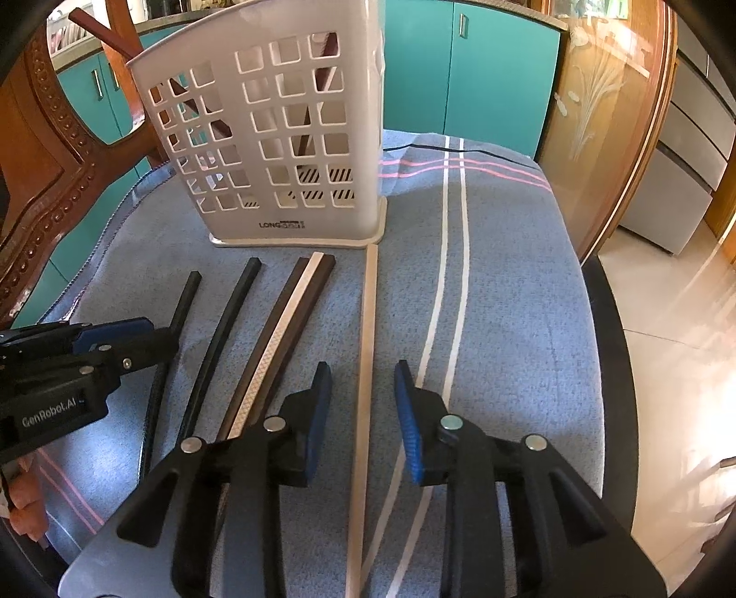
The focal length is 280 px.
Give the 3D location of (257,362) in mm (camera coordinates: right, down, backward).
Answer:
(-52, 31, -130)

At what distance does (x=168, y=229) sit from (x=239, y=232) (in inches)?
3.39

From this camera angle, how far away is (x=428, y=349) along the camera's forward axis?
0.428 feet

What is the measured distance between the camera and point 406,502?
0.293 ft

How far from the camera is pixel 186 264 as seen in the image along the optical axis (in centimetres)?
17.8

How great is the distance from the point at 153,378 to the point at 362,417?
4.83 inches

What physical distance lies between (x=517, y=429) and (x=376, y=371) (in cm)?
7.0

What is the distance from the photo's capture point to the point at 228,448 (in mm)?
68

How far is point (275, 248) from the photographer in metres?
0.182

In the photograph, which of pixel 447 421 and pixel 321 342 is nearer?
pixel 447 421

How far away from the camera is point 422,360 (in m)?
0.128

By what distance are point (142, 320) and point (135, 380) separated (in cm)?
3.8

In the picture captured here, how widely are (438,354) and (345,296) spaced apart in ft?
0.191

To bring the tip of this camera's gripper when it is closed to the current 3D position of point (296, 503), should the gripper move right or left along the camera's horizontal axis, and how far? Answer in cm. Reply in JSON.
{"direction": "left", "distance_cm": 2.8}

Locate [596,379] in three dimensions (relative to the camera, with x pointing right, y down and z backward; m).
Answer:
(0.116, 0.040, -0.101)

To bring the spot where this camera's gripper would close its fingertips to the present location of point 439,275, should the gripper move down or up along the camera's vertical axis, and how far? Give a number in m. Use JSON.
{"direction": "up", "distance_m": 0.050}

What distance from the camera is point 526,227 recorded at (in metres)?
0.165

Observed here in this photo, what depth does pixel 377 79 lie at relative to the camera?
103 mm

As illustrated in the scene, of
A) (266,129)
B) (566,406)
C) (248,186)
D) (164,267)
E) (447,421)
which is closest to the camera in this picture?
(447,421)

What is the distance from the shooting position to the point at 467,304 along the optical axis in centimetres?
14.2

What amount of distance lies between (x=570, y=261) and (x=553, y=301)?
39mm

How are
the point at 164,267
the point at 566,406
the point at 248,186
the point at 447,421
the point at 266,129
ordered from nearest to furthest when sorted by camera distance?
the point at 447,421 → the point at 566,406 → the point at 266,129 → the point at 248,186 → the point at 164,267

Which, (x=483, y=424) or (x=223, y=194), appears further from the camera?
(x=223, y=194)

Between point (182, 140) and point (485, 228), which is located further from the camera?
point (485, 228)

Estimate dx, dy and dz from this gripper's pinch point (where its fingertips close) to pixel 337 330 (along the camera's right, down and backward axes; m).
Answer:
(-0.014, -0.021, -0.012)

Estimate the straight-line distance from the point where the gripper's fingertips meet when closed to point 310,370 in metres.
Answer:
0.026

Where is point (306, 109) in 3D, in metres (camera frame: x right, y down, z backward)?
(-0.027, -0.091, -0.112)
